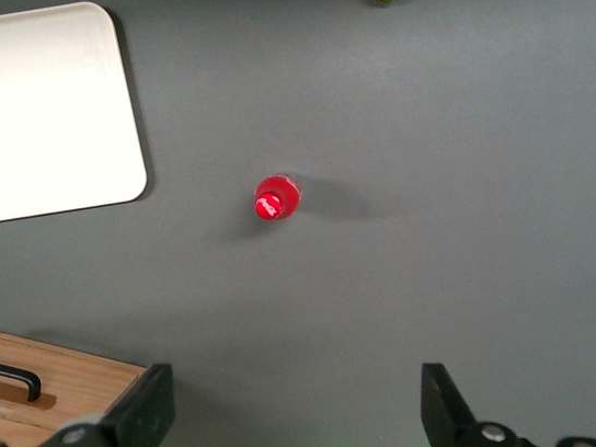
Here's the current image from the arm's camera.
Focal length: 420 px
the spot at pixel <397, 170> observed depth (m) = 0.601
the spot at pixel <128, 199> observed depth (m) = 0.626
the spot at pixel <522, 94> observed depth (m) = 0.563
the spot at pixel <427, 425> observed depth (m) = 0.127
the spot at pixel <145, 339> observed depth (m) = 0.664
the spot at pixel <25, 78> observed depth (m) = 0.601
